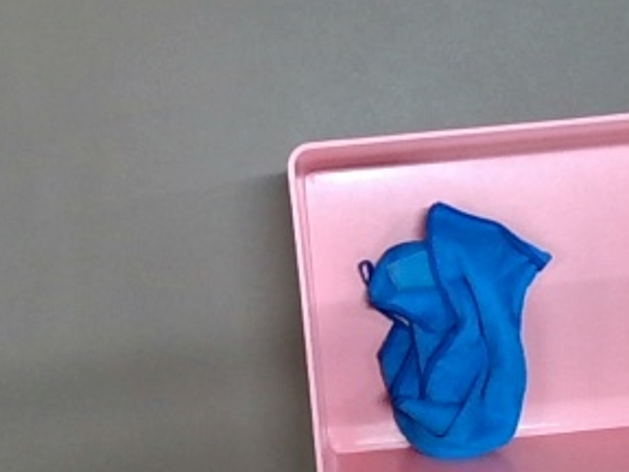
> What is the distance between the camera and pixel (x=175, y=366) in mm?
637 mm or so.
> What is the distance between the camera and pixel (x=309, y=105) in mm?
630 mm or so.
> What is the distance between the camera and pixel (x=36, y=40) in mm?
624 mm or so.
> What is the distance between the camera and pixel (x=509, y=304) in mm?
618 mm or so.
> What is the distance between the camera and pixel (x=485, y=103) in mm?
633 mm or so.
> What is the distance between the camera and pixel (x=590, y=326) in mm?
645 mm or so.
> How far off is pixel (x=175, y=366) from pixel (x=509, y=304) in mm?
The distance is about 253 mm.
